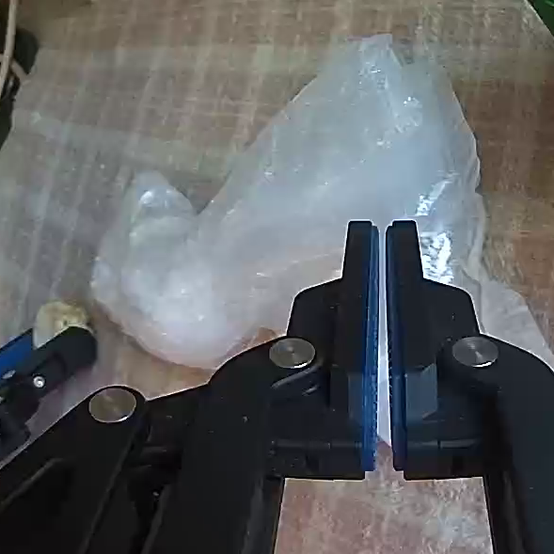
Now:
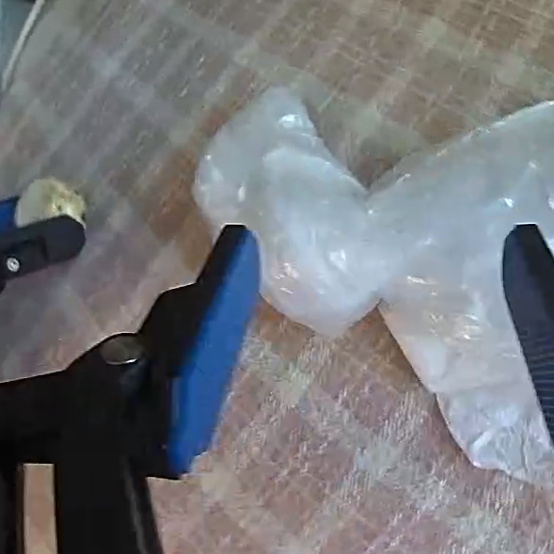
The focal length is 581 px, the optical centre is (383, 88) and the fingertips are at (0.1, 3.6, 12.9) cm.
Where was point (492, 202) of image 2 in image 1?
[306, 192]
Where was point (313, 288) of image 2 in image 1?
[175, 332]
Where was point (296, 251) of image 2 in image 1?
[152, 307]
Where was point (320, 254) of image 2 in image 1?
[169, 301]
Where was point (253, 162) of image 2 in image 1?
[122, 247]
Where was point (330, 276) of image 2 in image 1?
[183, 315]
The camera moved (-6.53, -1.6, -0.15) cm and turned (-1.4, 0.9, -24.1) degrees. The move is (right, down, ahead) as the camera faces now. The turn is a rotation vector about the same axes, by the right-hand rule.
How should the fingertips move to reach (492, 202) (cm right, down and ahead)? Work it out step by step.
Same point in image 1: (306, 192)
Lens distortion: small
With the camera's turn undone = (306, 192) rotated by (1.4, -0.9, 24.1) degrees = (264, 136)
Shift in x = 264 - 492 = -228 px
Pixels from centre = 264 - 383 = -119 px
Depth = (focal length * move right - pixels from centre * move ahead) / shift = (581 * (-6.53) - (-119) * (-0.15)) / (-228) = (-3793.93 - 17.85) / (-228) = -3811.78 / (-228) = 16.7 cm
Right of the camera = (x - centre x) * depth / focal length = (492 - 383) * 16.7 / 581 = 3.1 cm
Down from the camera = (y - centre y) * depth / focal length = (202 - 88) * 16.7 / 581 = 3.3 cm
From the fingertips = (right, down, depth) - fingertips = (3.1, 3.3, 16.7) - (0.1, 3.6, 12.9) = (3.0, -0.3, 3.8) cm
If I closed now, would that point be between the fingertips? no
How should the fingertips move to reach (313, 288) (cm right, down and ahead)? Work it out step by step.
Same point in image 1: (175, 332)
Lens distortion: too large to triangulate
Depth by eye ~ 16.2 cm
Right of the camera ~ -2.0 cm
Down from the camera ~ 5.9 cm
From the fingertips = (right, down, depth) - fingertips = (-2.0, 5.9, 16.2) - (0.1, 3.6, 12.9) = (-2.1, 2.3, 3.3) cm
If I closed now, would that point be between the fingertips? no
